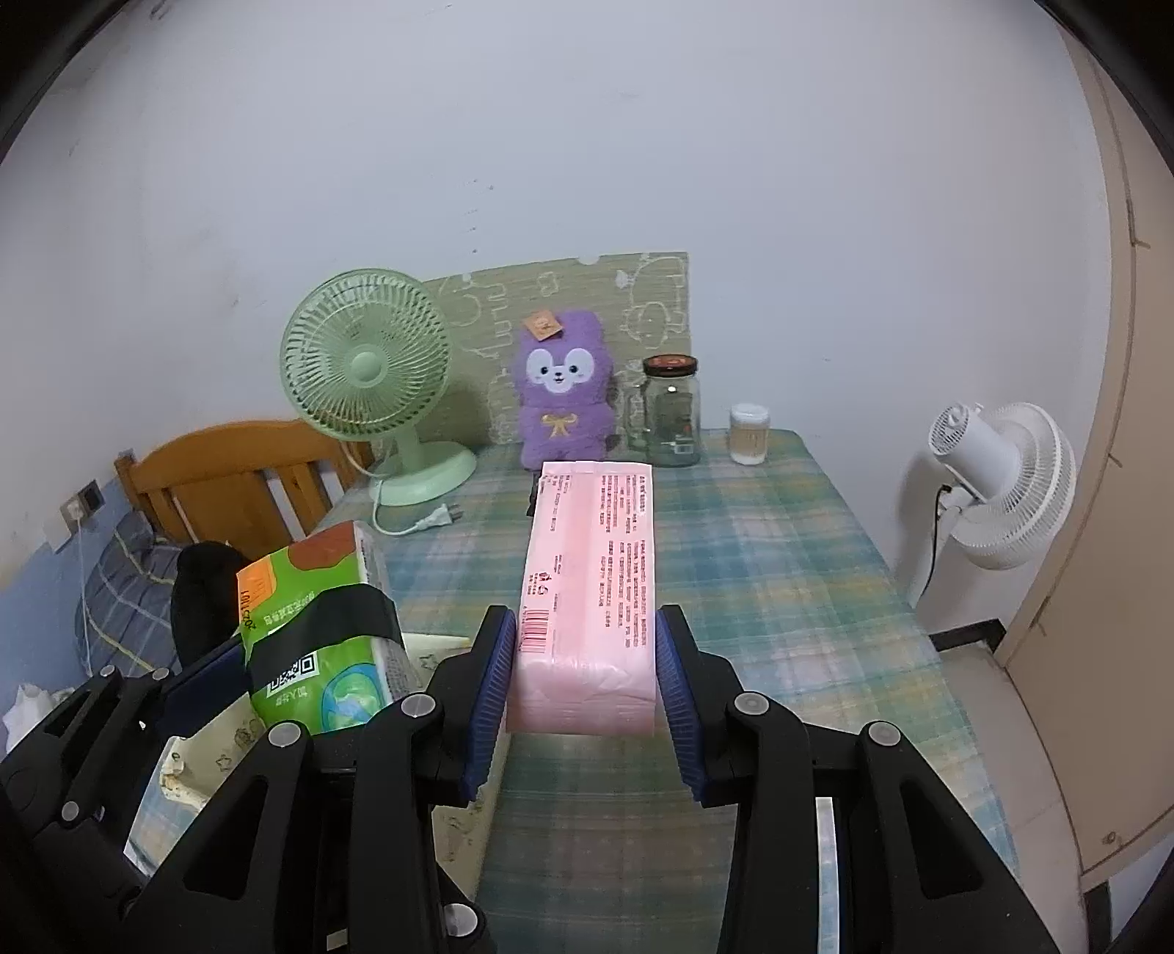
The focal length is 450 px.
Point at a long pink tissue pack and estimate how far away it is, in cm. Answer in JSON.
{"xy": [585, 664], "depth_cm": 11.2}
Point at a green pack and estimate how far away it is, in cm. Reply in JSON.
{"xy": [336, 687], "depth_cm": 9.6}
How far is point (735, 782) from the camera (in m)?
0.063
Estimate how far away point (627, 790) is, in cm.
24.7
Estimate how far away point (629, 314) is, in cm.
60.8
